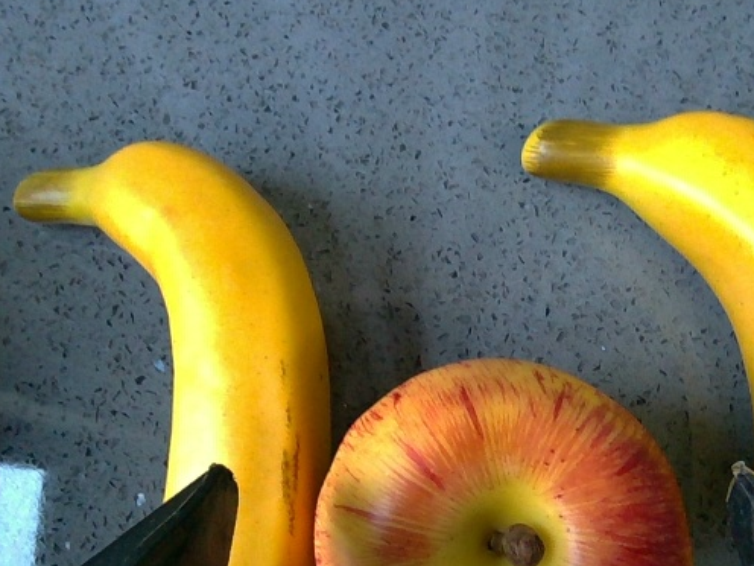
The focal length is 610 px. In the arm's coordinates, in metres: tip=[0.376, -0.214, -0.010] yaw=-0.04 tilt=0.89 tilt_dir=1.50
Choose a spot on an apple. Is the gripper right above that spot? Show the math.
Apple: at (505, 548)
Where the gripper would land: (473, 489)
Error right in the picture ≈ 0.006 m
Error up in the picture ≈ -0.009 m
Picture right, in the arm's axes = (cos(yaw), sin(yaw)) = (cos(-0.04), sin(-0.04)) = (0.999, -0.040)
Picture up, in the arm's axes = (-sin(yaw), cos(yaw)) = (0.040, 0.999)
Move = error right × picture right + error up × picture up = 0.006 × (0.999, -0.040) + (-0.009) × (0.040, 0.999) = (0.006, -0.009) m
Target = tip + move = (0.376, -0.214) + (0.006, -0.009) = (0.382, -0.223) m
Distance to move = √(0.006² + (-0.009)²) = 0.011 m
Lined up (within 0.02 m)? 0.011 < 0.02, so yes
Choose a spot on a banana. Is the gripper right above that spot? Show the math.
Banana: at (221, 256)
Where the gripper would land: (473, 489)
Error right in the picture ≈ -0.056 m
Error up in the picture ≈ 0.059 m
Picture right, in the arm's axes = (cos(yaw), sin(yaw)) = (cos(-0.04), sin(-0.04)) = (0.999, -0.040)
Picture up, in the arm's axes = (-sin(yaw), cos(yaw)) = (0.040, 0.999)
Move = error right × picture right + error up × picture up = -0.056 × (0.999, -0.040) + 0.059 × (0.040, 0.999) = (-0.054, 0.061) m
Target = tip + move = (0.376, -0.214) + (-0.054, 0.061) = (0.322, -0.153) m
Distance to move = √((-0.054)² + 0.061²) = 0.081 m
Lined up (within 0.02 m)? 0.081 ≥ 0.02, so no
